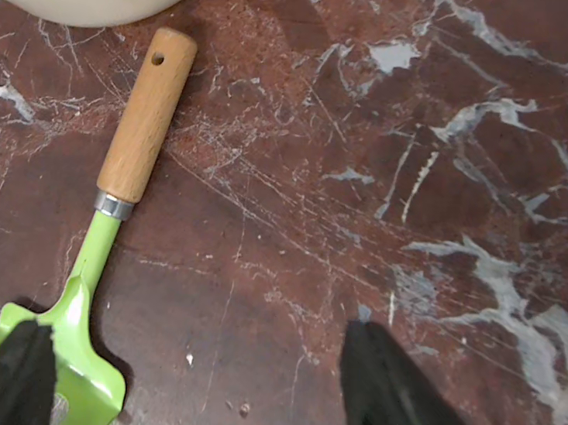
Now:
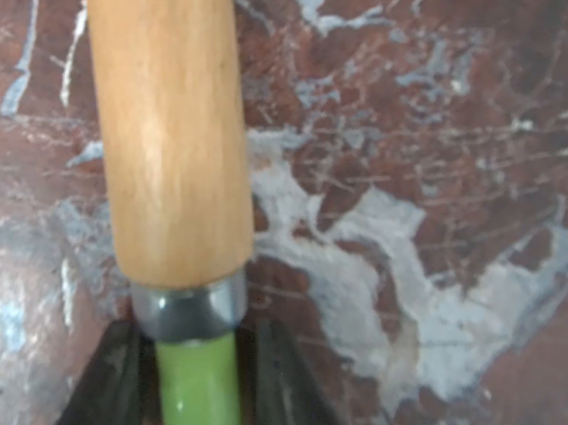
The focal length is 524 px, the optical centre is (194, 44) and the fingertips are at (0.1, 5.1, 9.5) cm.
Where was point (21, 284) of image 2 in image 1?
[370, 298]
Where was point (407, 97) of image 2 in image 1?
out of view
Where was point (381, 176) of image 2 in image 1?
[561, 300]
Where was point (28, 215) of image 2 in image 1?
[378, 266]
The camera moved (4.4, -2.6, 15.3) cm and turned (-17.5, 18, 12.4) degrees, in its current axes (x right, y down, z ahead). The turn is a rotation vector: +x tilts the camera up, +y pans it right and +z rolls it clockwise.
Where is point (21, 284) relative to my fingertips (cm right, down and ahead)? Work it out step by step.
Same point in image 1: (370, 298)
Lens distortion: small
Corrected for the turn = (370, 298) rotated by (17.5, -18, -12.4) degrees = (219, 92)
Parallax in x = 219 − 21 = 198 px
Pixels from centre = 219 − 194 = 25 px
Depth = (focal length × move right − pixels from centre × move ahead) / parallax = (524 × 4.4 − 25 × 15.3) / 198 = (2305.6 − 382.5) / 198 = 1923.1 / 198 = 9.7 cm
Right of the camera ≈ -3.2 cm
Down from the camera ≈ 4.2 cm
Offset = (right, down, depth) − fingertips = (-3.2, 4.2, 9.7) − (0.1, 5.1, 9.5) = (-3.3, -0.9, 0.2) cm
Between the fingers? maybe
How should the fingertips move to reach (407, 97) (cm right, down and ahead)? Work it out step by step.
Same point in image 1: out of view, so can't triangulate
Depth by eye ≈ 9.7 cm
Right of the camera = (x − centre x) × depth / focal length = (407 − 194) × 9.7 / 524 = 3.9 cm
Down from the camera = (y − centre y) × depth / focal length = (97 − 44) × 9.7 / 524 = 1.0 cm
Offset = (right, down, depth) − fingertips = (3.9, 1.0, 9.7) − (0.1, 5.1, 9.5) = (3.8, -4.1, 0.2) cm
Between the fingers? no
